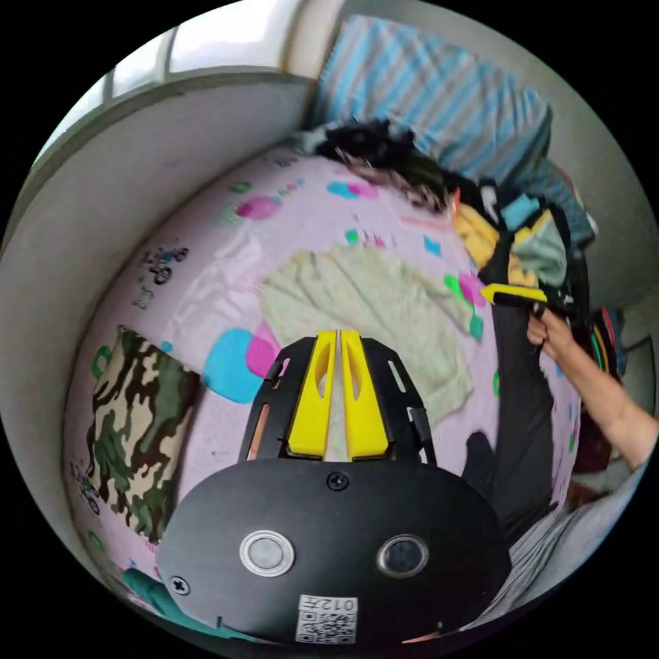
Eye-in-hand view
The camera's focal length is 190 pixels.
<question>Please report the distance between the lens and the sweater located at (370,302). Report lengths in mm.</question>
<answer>431 mm.</answer>
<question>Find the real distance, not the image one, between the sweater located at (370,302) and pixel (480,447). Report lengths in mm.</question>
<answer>450 mm.</answer>
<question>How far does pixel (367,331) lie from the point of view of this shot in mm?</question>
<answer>399 mm.</answer>
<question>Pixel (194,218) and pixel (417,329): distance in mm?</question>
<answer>729 mm.</answer>
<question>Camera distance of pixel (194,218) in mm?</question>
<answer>451 mm.</answer>
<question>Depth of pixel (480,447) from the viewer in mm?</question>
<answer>337 mm.</answer>
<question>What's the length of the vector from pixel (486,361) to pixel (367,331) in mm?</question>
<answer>376 mm.</answer>
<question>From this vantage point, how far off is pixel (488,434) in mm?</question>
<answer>369 mm.</answer>
